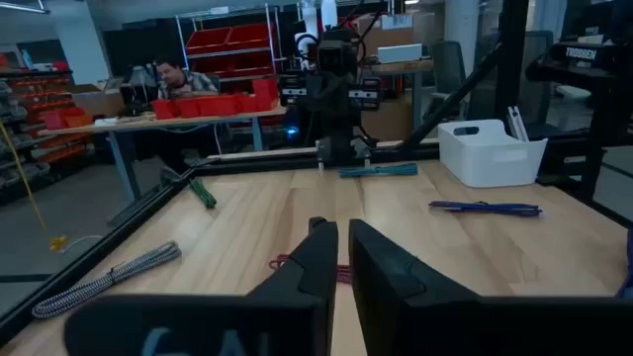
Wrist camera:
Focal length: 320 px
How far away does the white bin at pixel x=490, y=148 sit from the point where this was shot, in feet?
1.7 ft.
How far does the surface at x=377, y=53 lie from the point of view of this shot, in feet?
7.9 ft.
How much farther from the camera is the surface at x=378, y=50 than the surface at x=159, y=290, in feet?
6.6 ft.
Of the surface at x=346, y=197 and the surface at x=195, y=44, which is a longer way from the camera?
The surface at x=195, y=44.
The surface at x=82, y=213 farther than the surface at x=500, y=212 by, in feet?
7.7 ft.
